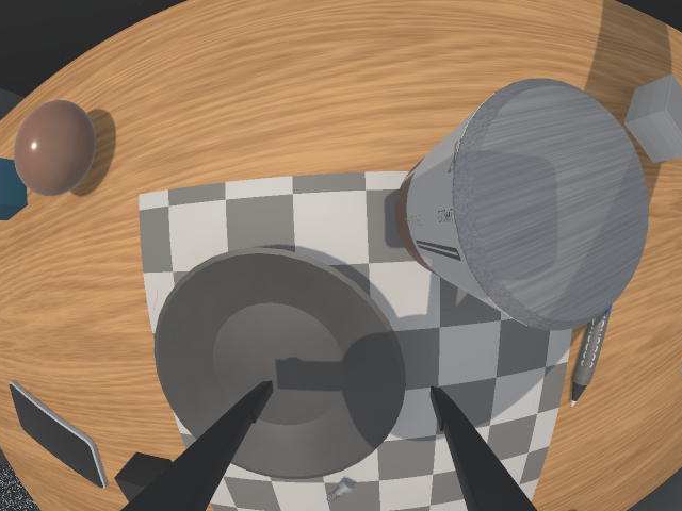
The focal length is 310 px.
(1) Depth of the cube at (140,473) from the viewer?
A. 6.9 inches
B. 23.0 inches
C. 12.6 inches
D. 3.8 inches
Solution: A
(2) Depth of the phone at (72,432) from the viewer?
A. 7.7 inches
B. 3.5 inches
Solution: A
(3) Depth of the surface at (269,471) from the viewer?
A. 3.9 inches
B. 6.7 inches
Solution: B
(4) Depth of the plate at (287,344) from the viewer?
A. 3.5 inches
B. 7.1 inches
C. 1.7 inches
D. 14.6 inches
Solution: B
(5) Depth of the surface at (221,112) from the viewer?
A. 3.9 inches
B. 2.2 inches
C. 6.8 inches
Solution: C
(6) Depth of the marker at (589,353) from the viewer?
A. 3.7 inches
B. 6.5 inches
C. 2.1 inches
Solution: B
